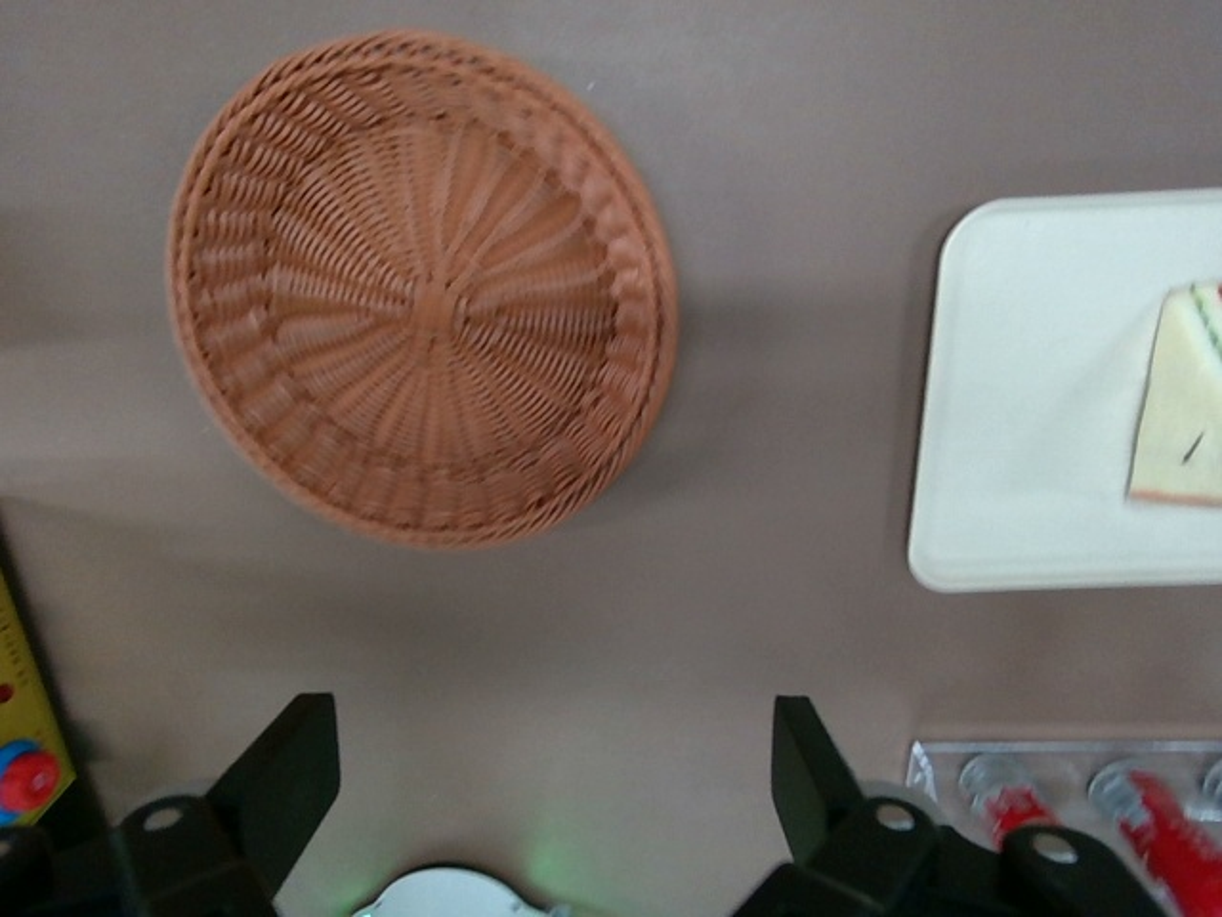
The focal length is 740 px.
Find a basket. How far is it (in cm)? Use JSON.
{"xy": [419, 287], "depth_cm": 45.7}
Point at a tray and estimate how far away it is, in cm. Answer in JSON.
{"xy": [1030, 381], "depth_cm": 48.3}
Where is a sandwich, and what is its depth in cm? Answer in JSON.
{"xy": [1184, 400], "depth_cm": 47.4}
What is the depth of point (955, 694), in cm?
58.0
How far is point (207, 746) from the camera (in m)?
0.620
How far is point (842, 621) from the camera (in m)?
0.558
